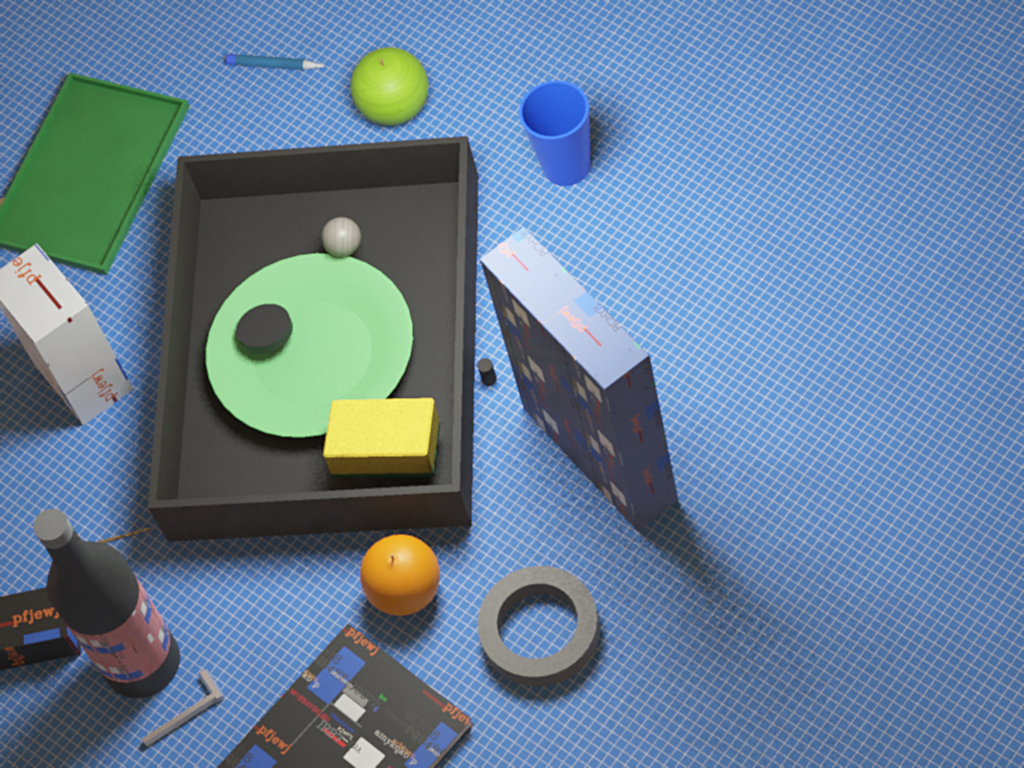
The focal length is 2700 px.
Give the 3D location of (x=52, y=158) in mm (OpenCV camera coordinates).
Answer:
(-488, -240, 2867)

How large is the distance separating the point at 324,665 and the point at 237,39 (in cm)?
75.4

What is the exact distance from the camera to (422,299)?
271.7cm

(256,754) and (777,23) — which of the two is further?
(777,23)

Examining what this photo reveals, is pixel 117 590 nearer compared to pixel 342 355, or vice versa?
pixel 117 590

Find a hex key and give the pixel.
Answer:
(190, 711)

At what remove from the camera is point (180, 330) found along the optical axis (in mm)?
2697

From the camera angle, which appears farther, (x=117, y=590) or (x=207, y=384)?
(x=207, y=384)

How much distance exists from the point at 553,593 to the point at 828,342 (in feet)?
1.217

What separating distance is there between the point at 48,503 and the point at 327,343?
31.8cm

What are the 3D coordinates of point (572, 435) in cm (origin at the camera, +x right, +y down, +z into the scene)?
(5.7, 4.8, 253.4)

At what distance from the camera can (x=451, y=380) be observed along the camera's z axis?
266.7 cm

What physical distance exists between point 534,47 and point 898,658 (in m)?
0.792

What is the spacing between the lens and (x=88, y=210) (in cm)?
282.8

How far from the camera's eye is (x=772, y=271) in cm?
267.9

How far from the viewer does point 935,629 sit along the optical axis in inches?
97.31

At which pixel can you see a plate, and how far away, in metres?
[322,347], 2.702 metres

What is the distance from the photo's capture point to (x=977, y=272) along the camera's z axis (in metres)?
2.645

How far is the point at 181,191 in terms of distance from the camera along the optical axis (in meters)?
2.735
